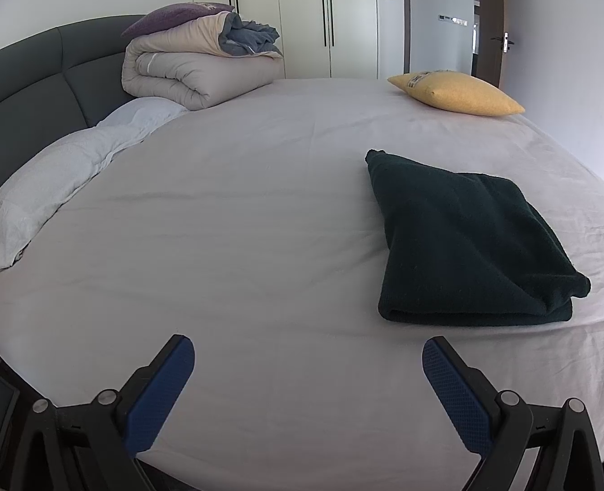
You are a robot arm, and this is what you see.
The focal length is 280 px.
camera-to-pixel <438, 311> minus camera-to-pixel <458, 401>? Reply in plain English. -> Something like 0.094 m.
how far away is pixel <368, 68> from the camera in this shot
Reply in plain English. -> I'd estimate 1.856 m.
At what distance from the camera does pixel <189, 59> appear? Reply in plain English. -> 0.814 m.
Say whether pixel <148, 59> is located less than 2 m from the camera that shot this. Write 1 for yes and 0 for no. -> 1
How far back from pixel <434, 359> is pixel <161, 122> along the optical axis? Reply in plain English. -> Roughly 0.727 m farther from the camera.
